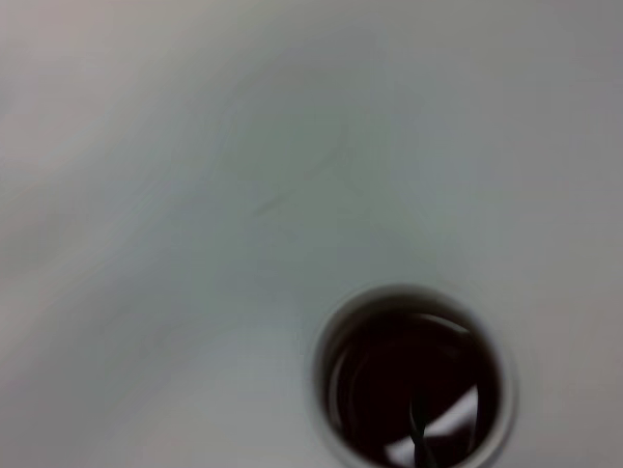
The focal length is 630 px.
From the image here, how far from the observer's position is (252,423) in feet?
1.080

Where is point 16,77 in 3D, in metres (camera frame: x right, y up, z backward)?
(-0.201, 0.107, -0.431)

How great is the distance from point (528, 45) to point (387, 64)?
0.272 ft

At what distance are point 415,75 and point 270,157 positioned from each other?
101 millimetres

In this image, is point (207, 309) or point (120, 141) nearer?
point (207, 309)

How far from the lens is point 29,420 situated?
35.1cm

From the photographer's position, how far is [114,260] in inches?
14.71

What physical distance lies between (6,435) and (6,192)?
0.149m

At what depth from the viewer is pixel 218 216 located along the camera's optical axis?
37.2 centimetres

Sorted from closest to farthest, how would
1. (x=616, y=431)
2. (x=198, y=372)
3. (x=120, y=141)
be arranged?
(x=616, y=431)
(x=198, y=372)
(x=120, y=141)

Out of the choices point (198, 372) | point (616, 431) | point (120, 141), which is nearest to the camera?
point (616, 431)

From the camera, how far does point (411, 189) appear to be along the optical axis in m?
0.357

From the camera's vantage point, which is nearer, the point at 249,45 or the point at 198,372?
the point at 198,372

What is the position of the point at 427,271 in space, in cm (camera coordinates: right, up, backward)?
(6.3, -2.0, -33.9)

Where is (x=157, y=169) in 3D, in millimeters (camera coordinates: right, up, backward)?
(-96, 40, -389)

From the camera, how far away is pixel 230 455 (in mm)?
326

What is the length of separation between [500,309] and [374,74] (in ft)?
0.526

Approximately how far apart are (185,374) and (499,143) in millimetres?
217

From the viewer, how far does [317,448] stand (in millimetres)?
320

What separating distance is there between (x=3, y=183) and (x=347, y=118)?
22.3cm

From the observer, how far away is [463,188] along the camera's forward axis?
352mm

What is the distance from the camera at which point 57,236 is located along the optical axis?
38.6cm

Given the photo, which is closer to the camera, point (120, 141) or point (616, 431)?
point (616, 431)
